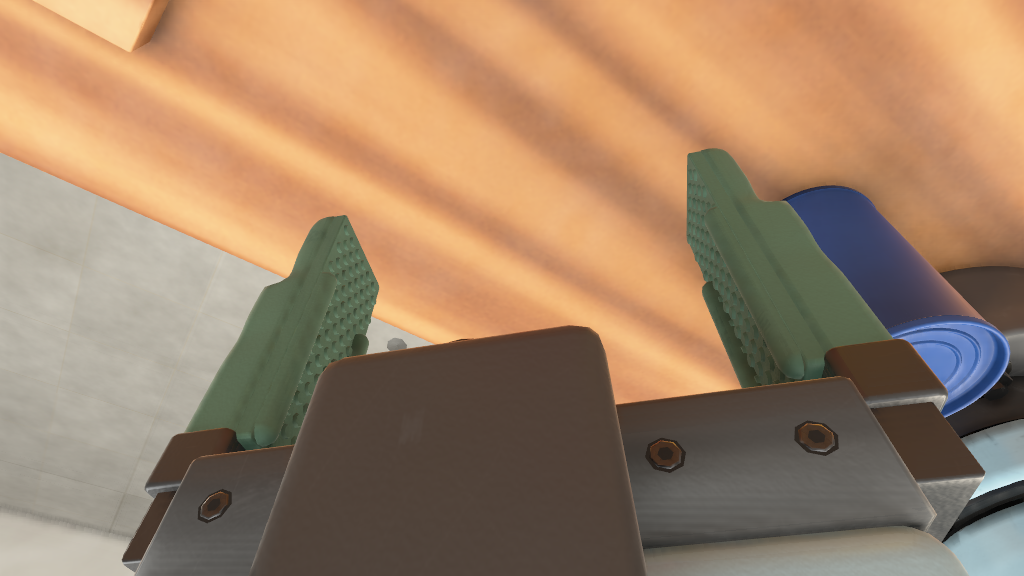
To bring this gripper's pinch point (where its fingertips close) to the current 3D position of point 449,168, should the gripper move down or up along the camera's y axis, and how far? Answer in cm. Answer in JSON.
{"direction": "up", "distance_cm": 3.5}

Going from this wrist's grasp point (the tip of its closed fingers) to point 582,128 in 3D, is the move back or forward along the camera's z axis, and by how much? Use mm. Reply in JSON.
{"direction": "forward", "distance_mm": 70}

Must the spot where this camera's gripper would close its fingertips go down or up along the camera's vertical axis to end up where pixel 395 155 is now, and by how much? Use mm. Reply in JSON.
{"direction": "up", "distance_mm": 40}

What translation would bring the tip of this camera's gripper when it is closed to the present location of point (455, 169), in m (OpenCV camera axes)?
(-0.027, -0.034, 0.082)

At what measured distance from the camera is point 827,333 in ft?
0.287

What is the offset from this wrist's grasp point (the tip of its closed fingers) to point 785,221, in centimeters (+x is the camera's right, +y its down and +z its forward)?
(5.4, 0.4, -4.6)

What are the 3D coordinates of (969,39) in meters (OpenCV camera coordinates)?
(0.174, -0.094, 0.205)

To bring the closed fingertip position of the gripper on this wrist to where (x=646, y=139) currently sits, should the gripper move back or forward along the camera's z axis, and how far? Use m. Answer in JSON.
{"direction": "forward", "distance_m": 0.073}

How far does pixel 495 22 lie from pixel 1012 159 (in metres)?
0.233

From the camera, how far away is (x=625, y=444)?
2.71 inches

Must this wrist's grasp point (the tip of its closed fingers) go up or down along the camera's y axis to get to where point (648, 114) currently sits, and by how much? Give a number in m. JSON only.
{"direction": "up", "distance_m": 0.054}

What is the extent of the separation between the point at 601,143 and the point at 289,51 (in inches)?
5.10

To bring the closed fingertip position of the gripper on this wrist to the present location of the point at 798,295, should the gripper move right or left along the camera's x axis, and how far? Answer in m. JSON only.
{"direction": "right", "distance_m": 0.048}

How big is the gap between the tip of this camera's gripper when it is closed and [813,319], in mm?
86

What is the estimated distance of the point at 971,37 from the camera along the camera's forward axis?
8.05 inches

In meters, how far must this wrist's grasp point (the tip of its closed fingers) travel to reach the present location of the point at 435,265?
0.124

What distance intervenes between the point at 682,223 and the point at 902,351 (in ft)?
0.600

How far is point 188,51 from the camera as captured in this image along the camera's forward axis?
20.7 cm

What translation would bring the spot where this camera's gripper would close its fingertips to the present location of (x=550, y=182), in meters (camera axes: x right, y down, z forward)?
(0.015, -0.029, 0.086)

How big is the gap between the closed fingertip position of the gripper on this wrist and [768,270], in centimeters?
7.3
